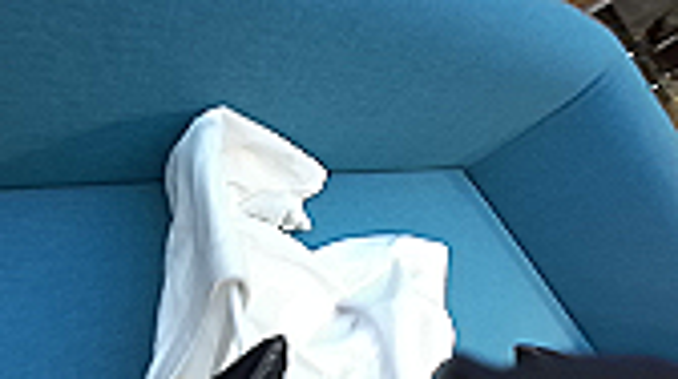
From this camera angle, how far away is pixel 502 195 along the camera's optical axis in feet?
2.66

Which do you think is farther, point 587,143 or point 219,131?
point 587,143

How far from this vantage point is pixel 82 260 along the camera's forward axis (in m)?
0.36

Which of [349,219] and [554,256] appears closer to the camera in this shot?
[349,219]

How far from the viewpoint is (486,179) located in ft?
2.68

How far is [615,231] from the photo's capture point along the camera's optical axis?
0.71 metres

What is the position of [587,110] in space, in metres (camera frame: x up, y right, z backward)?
(0.164, 0.467, -0.664)

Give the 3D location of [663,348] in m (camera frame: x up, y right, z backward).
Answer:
(-0.312, 0.687, -0.748)

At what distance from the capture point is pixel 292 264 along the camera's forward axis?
0.47 metres

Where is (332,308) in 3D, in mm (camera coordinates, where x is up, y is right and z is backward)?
(-144, -2, -477)

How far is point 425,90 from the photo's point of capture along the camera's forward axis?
1.513 feet

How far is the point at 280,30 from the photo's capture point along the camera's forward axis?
0.30 metres

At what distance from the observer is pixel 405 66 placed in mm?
401

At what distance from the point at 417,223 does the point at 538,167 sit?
0.30m

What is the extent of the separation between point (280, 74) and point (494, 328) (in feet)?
2.00

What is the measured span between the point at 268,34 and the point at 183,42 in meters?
0.07

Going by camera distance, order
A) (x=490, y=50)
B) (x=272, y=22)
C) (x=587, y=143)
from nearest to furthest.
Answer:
(x=272, y=22) < (x=490, y=50) < (x=587, y=143)

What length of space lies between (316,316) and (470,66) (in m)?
0.37

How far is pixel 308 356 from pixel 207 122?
284 mm

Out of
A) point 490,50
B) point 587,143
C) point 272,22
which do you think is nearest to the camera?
point 272,22

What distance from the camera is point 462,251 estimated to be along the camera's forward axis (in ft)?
2.32

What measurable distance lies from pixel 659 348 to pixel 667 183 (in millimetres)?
368

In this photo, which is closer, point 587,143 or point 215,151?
point 215,151
